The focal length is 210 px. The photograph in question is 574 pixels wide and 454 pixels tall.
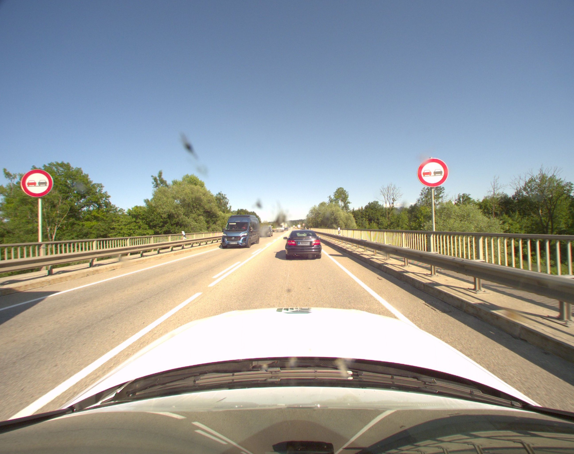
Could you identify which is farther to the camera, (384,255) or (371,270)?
(384,255)

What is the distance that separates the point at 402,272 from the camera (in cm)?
595

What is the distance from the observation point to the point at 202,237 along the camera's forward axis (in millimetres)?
17023

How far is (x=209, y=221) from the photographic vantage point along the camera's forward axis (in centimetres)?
4567

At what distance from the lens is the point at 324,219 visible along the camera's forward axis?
194ft

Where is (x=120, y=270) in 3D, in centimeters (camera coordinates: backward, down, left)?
(-814, 169, 647)

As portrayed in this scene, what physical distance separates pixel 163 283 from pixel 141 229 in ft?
125

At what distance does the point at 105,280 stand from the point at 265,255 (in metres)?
6.70

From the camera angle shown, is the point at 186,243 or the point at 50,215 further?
the point at 50,215

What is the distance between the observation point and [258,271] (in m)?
7.39

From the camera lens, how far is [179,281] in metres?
6.23

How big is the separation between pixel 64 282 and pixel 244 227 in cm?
1174

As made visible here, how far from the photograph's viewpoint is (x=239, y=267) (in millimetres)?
8257

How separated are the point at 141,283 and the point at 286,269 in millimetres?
4406

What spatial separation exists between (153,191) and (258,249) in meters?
33.8

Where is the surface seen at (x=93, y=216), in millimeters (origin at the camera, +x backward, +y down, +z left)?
(-50162, -2025, 46114)

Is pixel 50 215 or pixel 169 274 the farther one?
pixel 50 215

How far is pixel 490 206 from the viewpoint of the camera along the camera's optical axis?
221ft

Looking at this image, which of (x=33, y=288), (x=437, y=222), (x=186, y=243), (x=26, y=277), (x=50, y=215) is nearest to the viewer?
(x=33, y=288)

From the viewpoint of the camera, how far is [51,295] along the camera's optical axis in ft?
16.8

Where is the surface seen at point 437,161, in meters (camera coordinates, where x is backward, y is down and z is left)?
(-7.24, -2.14, -4.93)

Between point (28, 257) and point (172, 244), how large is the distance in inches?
234

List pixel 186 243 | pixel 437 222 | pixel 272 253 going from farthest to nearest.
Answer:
pixel 437 222
pixel 186 243
pixel 272 253
